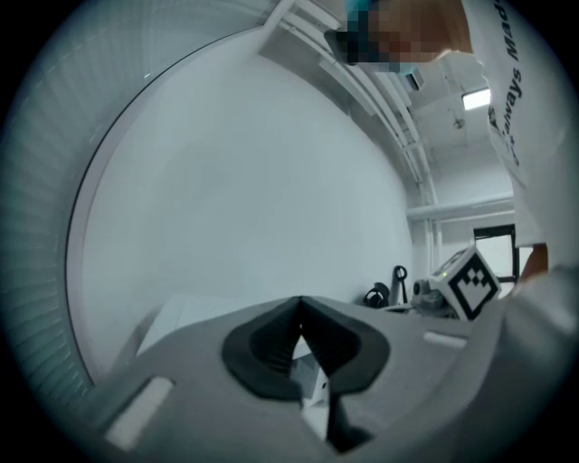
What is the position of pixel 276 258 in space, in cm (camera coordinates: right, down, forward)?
(-7.2, 11.9, 58.0)

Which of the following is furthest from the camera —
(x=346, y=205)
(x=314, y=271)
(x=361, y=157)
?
(x=361, y=157)

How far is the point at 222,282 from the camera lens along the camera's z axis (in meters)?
0.44

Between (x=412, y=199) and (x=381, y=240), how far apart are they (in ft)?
6.92

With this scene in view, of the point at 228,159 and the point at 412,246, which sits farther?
the point at 412,246

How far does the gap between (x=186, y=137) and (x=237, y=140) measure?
0.22 metres

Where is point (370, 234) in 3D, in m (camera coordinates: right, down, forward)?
(0.684, 0.034, 1.115)

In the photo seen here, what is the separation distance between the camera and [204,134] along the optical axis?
0.44 meters

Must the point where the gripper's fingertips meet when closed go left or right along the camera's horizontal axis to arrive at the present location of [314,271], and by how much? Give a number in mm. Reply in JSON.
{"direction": "right", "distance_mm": 104}

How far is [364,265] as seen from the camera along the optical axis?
100.5 centimetres

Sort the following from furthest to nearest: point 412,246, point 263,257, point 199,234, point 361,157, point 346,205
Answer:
point 412,246
point 361,157
point 346,205
point 263,257
point 199,234

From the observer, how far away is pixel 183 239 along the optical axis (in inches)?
15.09

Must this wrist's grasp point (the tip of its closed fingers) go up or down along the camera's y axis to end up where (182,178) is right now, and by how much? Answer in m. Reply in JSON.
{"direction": "up", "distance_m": 0.240}

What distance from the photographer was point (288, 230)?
0.63 metres

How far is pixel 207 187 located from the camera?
1.458 ft

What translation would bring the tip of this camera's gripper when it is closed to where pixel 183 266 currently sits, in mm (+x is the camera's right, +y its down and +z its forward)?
(-371, 64, 263)

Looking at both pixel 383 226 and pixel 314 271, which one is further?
pixel 383 226

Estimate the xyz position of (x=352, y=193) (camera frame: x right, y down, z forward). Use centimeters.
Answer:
(46.4, -29.7, 100.0)

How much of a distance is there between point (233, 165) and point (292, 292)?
62.0 centimetres

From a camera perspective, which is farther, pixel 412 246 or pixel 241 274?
pixel 412 246

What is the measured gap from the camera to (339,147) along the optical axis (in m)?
0.99

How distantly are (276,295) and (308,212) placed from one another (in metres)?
0.44

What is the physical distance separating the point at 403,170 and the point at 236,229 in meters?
3.58

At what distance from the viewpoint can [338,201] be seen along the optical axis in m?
0.88

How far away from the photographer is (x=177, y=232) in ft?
1.23

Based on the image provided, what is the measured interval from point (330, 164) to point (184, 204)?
2.916 feet

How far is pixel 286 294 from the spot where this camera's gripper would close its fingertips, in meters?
0.53
